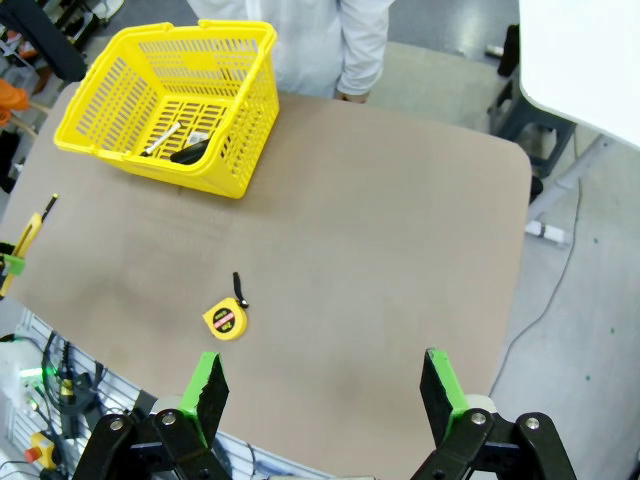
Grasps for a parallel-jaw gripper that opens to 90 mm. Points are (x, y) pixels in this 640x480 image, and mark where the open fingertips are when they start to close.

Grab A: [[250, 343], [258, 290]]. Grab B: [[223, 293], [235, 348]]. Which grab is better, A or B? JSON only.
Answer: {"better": "B", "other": "slips"}

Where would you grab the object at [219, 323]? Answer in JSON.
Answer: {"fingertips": [[228, 346], [235, 293]]}

